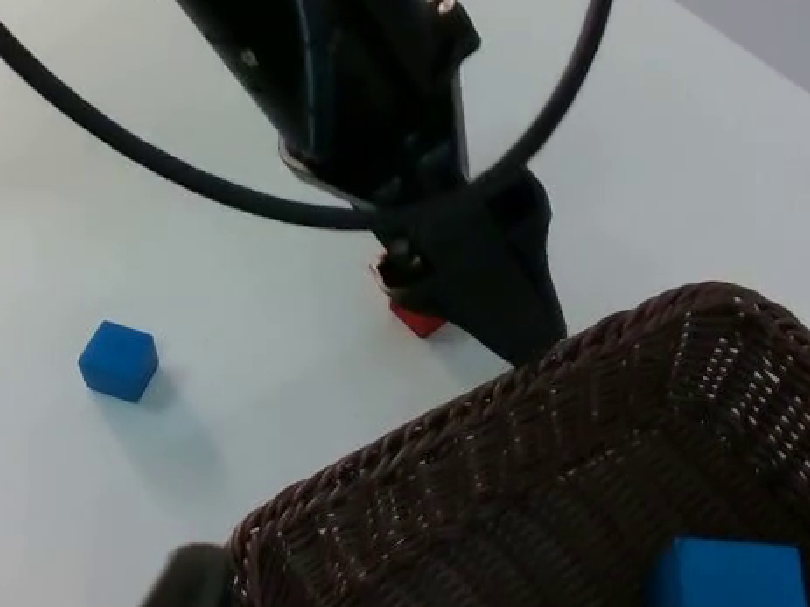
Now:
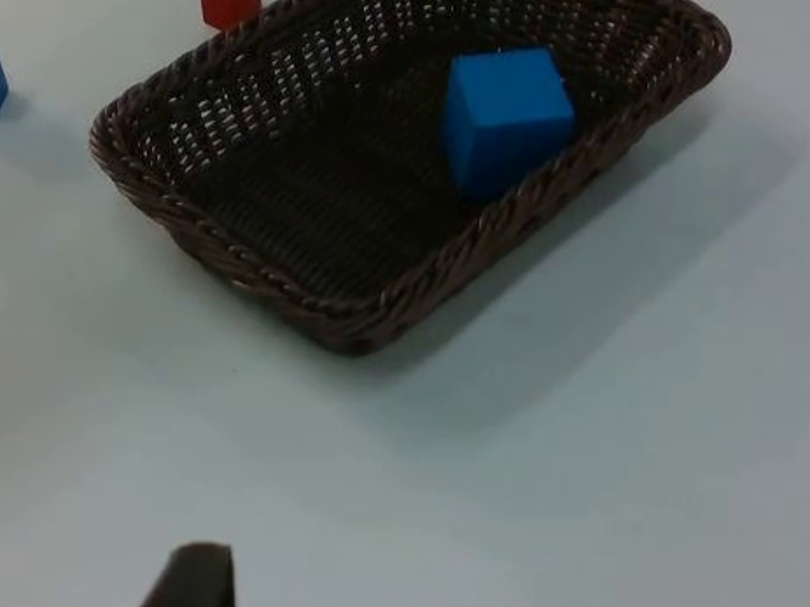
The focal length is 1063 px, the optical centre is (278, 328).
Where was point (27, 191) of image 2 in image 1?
[152, 530]
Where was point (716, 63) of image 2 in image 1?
out of view
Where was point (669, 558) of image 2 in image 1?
out of view
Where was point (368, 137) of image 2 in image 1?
[552, 552]
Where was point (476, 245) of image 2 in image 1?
out of view
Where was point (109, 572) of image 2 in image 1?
out of view
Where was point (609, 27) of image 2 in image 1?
out of view
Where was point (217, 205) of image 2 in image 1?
out of view
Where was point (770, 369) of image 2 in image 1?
out of view
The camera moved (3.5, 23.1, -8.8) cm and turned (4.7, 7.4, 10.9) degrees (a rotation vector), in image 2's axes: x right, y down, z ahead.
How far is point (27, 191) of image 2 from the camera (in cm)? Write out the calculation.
In image 1: (152, 530)
Lens distortion: small
With the camera's turn undone = (152, 530) rotated by (-4.7, -7.4, -10.9) degrees = (58, 662)
Shift in y = 662 − 191 = 471 px
Pixels from centre = 662 − 328 = 334 px
Depth = (focal length × move down − pixels from centre × move ahead) ÷ shift = (1063 × 23.1 − 334 × (-8.8)) ÷ 471 = (24555.3 − (-2939.2)) ÷ 471 = 27494.5 ÷ 471 = 58.4 cm
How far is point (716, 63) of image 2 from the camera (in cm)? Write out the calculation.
In image 1: out of view, so can't triangulate
Estimated depth ≈ 52.7 cm
